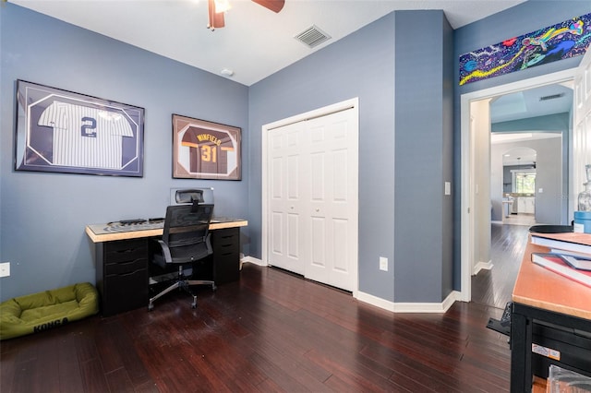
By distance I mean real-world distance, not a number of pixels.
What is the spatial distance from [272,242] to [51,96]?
2.94 metres

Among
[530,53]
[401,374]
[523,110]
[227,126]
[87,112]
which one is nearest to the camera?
[401,374]

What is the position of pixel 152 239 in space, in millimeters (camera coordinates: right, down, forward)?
(-1579, 475, 2736)

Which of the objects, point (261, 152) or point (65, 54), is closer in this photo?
point (65, 54)

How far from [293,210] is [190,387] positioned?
2.27 meters

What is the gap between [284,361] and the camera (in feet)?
5.49

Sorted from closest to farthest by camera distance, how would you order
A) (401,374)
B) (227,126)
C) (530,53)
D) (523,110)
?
(401,374)
(530,53)
(227,126)
(523,110)

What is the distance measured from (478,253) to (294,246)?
2.69 metres

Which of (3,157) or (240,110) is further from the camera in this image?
(240,110)

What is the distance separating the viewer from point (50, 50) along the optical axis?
7.89 ft

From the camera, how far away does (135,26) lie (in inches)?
101

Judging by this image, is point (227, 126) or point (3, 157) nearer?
point (3, 157)

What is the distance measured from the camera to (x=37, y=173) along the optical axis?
7.66 ft

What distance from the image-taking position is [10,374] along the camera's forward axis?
1.53 meters

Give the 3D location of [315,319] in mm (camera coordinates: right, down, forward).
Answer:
(179, 1108, 2223)

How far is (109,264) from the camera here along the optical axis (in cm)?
226

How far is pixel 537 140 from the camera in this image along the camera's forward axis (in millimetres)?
7410

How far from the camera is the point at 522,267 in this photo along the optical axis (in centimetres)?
97

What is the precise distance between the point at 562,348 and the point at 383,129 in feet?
6.66

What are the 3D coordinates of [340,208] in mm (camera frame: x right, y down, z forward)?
(524, 135, 2891)

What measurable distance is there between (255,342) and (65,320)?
1.62 m

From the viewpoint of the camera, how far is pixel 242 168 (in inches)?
155

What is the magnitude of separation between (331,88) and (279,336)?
263cm
